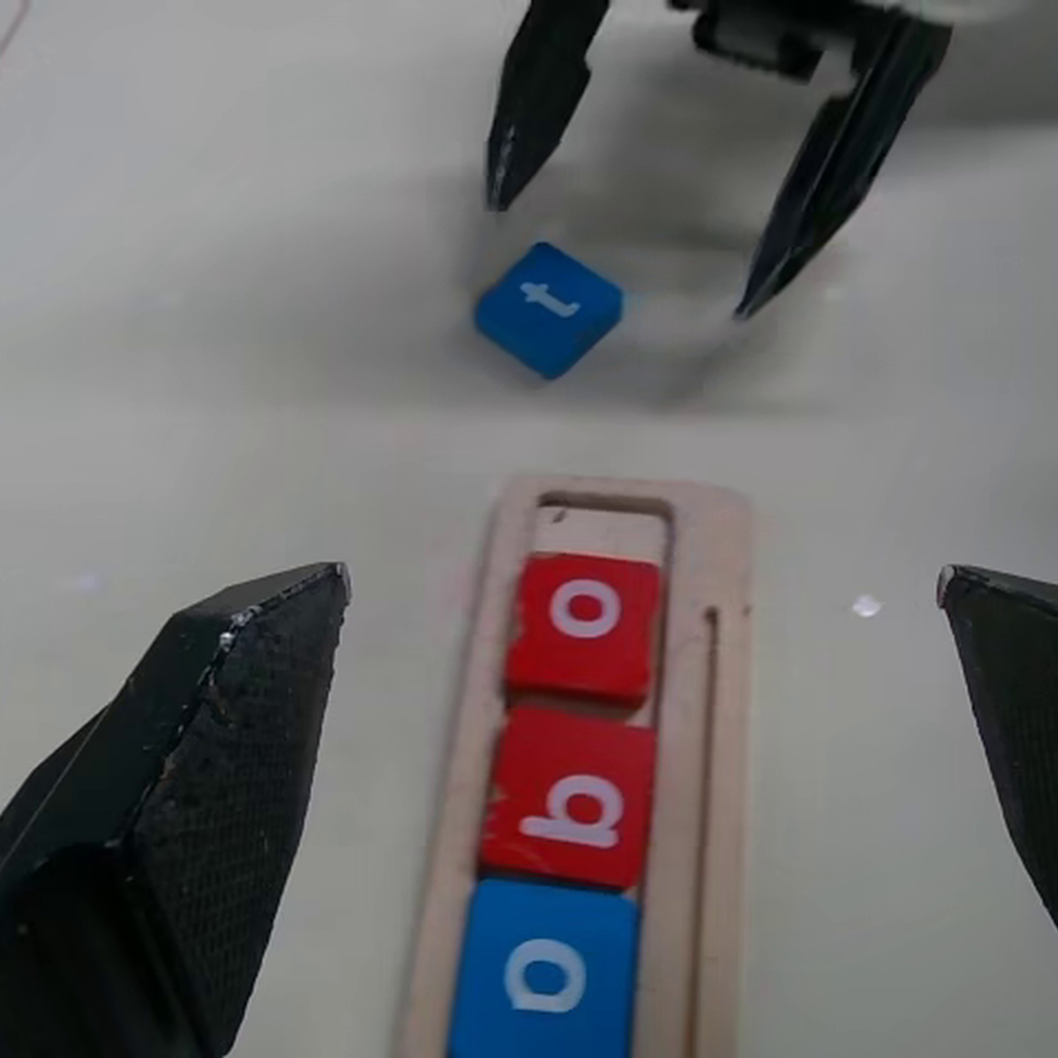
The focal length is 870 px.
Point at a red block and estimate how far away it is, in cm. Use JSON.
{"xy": [574, 776], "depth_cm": 17.1}
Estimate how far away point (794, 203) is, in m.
0.197
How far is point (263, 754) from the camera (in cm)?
7.7
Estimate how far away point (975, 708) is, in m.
0.096
